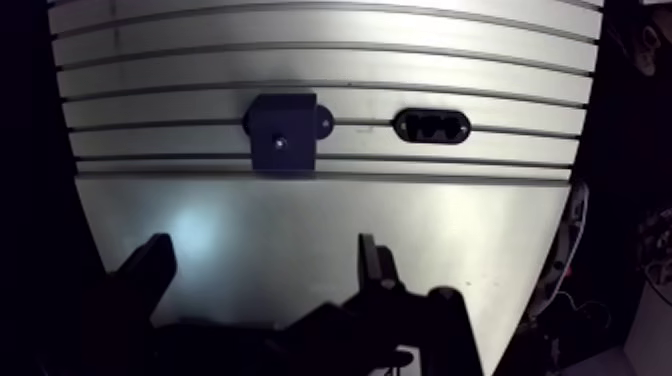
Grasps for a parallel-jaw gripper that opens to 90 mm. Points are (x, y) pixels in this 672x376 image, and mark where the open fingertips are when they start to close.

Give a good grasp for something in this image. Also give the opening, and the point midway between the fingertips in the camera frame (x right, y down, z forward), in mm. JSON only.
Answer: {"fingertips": [[433, 147], [435, 108]], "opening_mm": 54, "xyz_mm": [133, -91, 481]}

